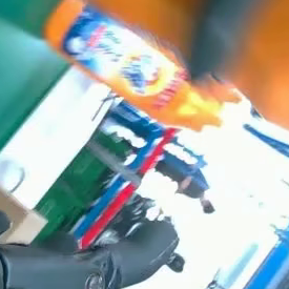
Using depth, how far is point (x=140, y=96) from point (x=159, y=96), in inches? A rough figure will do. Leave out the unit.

1

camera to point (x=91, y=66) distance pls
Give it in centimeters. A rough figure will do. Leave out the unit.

60

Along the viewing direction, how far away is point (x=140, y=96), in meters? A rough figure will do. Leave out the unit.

0.59

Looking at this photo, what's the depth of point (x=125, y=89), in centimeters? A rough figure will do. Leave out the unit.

59

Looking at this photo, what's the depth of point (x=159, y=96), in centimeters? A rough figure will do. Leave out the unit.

58

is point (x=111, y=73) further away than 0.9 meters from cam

no

